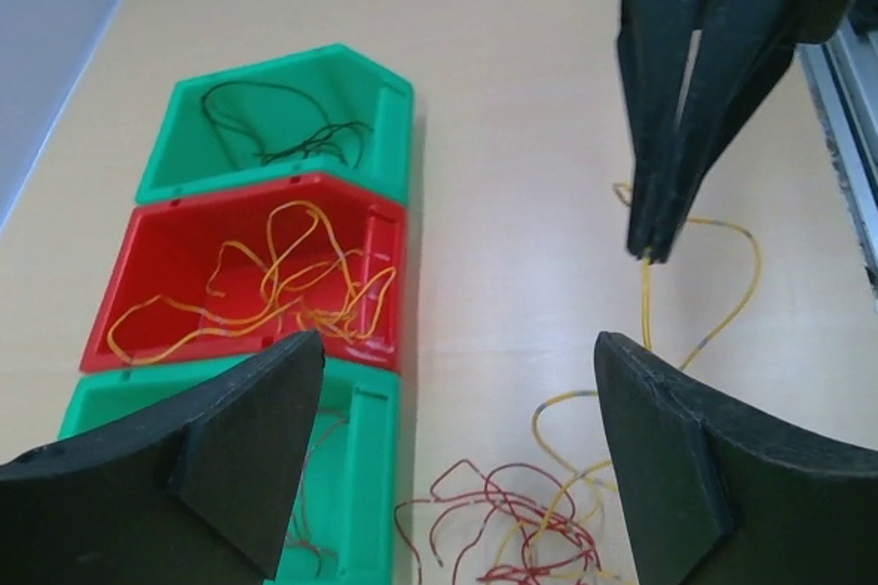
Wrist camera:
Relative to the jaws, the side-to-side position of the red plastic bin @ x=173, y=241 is 20.8 centimetres to the left.
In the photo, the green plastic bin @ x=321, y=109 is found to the left of the gripper.
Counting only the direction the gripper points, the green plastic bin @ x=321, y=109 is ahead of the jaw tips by 31.7 centimetres.
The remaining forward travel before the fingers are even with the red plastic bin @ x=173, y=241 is 19.5 centimetres.
